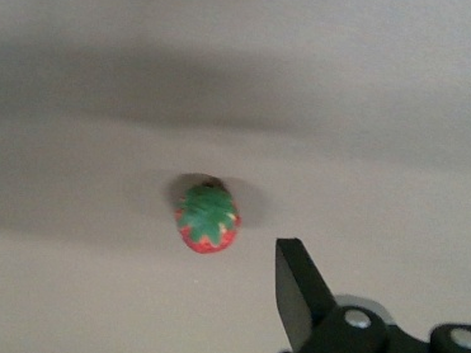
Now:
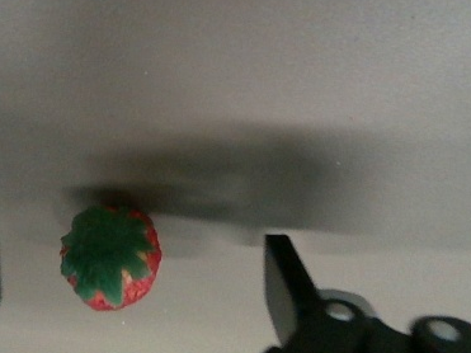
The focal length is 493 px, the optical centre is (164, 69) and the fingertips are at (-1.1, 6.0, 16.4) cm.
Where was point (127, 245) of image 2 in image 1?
[222, 208]
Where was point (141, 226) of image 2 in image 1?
[229, 198]
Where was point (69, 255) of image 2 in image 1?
[186, 211]
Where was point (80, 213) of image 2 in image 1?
[191, 187]
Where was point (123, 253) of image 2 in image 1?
[219, 213]
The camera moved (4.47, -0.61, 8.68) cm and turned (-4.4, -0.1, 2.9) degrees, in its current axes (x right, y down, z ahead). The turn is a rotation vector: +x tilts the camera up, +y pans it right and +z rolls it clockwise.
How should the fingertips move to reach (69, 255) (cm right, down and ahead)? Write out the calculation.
In image 1: (186, 211)
Lens distortion: small
Corrected for the turn = (186, 211) rotated by (4.4, 0.1, -2.9) degrees = (193, 170)
Disparity in x = 193 − 69 = 124 px
Pixels from centre = 193 − 164 = 29 px
Depth = (focal length × move right − pixels from centre × move ahead) / disparity = (493 × 4.47 − 29 × 8.68) / 124 = (2203.71 − 251.72) / 124 = 1951.99 / 124 = 15.7 cm
Right of the camera = (x − centre x) × depth / focal length = (69 − 164) × 15.7 / 493 = -3.0 cm
Down from the camera = (y − centre y) × depth / focal length = (255 − 69) × 15.7 / 493 = 5.9 cm
Offset = (right, down, depth) − fingertips = (-3.0, 5.9, 15.7) − (-1.1, 6.0, 16.4) = (-1.9, -0.1, -0.7) cm
Is that point where the fingertips would close? yes
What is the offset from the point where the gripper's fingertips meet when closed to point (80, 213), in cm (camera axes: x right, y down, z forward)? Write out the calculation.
In image 1: (191, 187)
Lens distortion: small
Corrected for the turn = (191, 187) rotated by (4.4, 0.1, -2.9) degrees = (196, 146)
Disparity in x = 196 − 80 = 116 px
Pixels from centre = 196 − 164 = 32 px
Depth = (focal length × move right − pixels from centre × move ahead) / disparity = (493 × 4.47 − 32 × 8.68) / 116 = (2203.71 − 277.76) / 116 = 1925.95 / 116 = 16.6 cm
Right of the camera = (x − centre x) × depth / focal length = (80 − 164) × 16.6 / 493 = -2.8 cm
Down from the camera = (y − centre y) × depth / focal length = (213 − 69) × 16.6 / 493 = 4.8 cm
Offset = (right, down, depth) − fingertips = (-2.8, 4.8, 16.6) − (-1.1, 6.0, 16.4) = (-1.7, -1.2, 0.2) cm
Is that point where the fingertips would close? maybe
